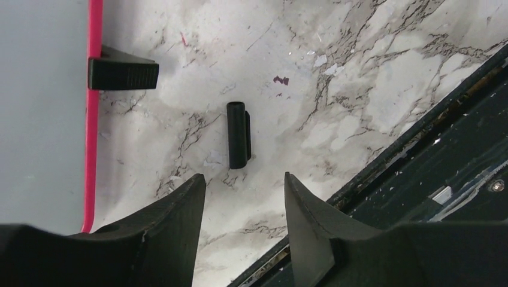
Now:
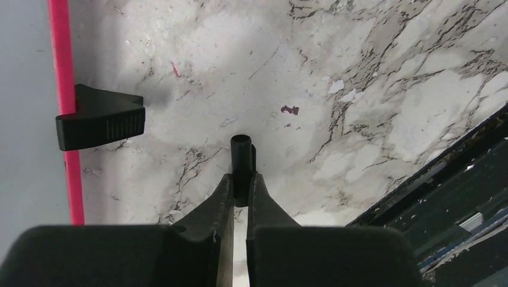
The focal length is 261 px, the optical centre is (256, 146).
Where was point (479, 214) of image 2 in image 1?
[448, 188]
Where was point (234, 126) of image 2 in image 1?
[232, 93]
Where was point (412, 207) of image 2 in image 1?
[390, 179]
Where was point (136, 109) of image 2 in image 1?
[152, 64]
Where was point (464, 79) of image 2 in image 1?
[426, 58]
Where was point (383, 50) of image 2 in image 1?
[358, 30]
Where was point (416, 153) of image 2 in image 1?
[390, 126]
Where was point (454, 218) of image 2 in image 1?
[427, 191]
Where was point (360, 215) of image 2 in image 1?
[344, 186]
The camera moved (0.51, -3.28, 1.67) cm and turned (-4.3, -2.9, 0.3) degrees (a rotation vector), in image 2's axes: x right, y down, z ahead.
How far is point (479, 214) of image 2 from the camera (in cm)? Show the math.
Same point in image 1: (448, 188)
Lens distortion: small
With the camera's turn undone = (448, 188) rotated by (4.3, 2.9, -0.3) degrees = (467, 168)
Parallax in y = 168 - 214 = -46 px
Pixels from centre = 168 - 146 = 22 px
Depth = (focal length * move down - pixels from centre * move ahead) / parallax = (261 * (-3.28) - 22 * 1.67) / (-46) = (-856.08 - 36.74) / (-46) = -892.82 / (-46) = 19.4 cm
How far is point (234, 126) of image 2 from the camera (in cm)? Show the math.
Same point in image 1: (232, 93)
Lens distortion: small
With the camera's turn undone = (232, 93) rotated by (4.3, 2.9, -0.3) degrees = (245, 73)
Parallax in y = 73 - 126 = -53 px
Pixels from centre = 73 - 146 = -73 px
Depth = (focal length * move down - pixels from centre * move ahead) / parallax = (261 * (-3.28) - (-73) * 1.67) / (-53) = (-856.08 - (-121.91)) / (-53) = -734.17 / (-53) = 13.9 cm
